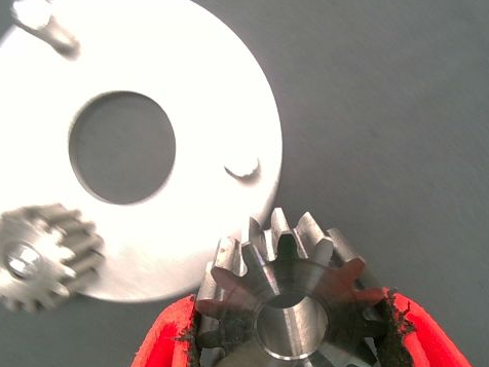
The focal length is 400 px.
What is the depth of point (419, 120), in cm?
17.4
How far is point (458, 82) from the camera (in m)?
0.172
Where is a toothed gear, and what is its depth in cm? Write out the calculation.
Position in the image: (289, 315)
Edge pixels: (207, 347), (358, 279)
Size in the image = sqrt((358 - 207)**2 + (347 - 279)**2) = 166 px
Physical size ~ 3.6 cm
Depth = focal length * physical size / size in the image = 400 * 3.6 / 166 = 8.7 cm
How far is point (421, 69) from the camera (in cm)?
17.2
